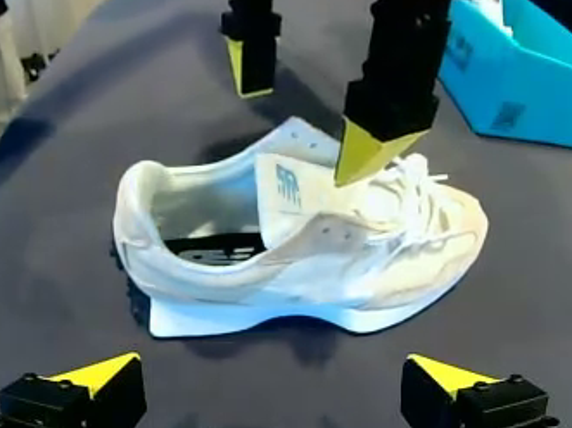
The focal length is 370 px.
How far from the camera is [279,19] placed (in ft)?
0.583

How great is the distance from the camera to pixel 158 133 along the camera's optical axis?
383mm

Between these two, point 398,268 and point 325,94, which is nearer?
point 398,268

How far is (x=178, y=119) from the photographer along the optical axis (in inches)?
15.73

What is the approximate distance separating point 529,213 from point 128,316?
427 mm

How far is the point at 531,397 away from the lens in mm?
65

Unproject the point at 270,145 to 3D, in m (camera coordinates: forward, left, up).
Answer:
(0.232, 0.010, 0.044)

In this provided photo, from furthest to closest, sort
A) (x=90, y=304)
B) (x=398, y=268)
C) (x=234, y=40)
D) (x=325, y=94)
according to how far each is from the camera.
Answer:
(x=325, y=94) → (x=90, y=304) → (x=398, y=268) → (x=234, y=40)

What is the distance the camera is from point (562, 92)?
37.3cm

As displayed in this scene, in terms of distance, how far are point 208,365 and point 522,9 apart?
2.866 feet

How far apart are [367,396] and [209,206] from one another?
0.176 m

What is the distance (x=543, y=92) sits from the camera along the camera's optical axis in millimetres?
375

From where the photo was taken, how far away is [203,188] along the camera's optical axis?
24.0 centimetres

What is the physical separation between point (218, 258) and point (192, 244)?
0.023 metres

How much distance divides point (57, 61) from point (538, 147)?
0.785 metres

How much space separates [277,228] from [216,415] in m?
0.137

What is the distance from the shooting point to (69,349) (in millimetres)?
231

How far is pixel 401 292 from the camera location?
23.6 cm

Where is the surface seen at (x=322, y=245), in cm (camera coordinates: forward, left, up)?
(19.4, -1.9, -1.7)

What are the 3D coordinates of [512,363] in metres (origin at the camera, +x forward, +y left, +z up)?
(0.249, -0.195, -0.125)

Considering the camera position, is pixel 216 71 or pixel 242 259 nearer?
pixel 242 259

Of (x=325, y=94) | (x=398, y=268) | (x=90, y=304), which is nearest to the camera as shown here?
(x=398, y=268)

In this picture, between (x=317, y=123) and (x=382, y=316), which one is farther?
(x=317, y=123)
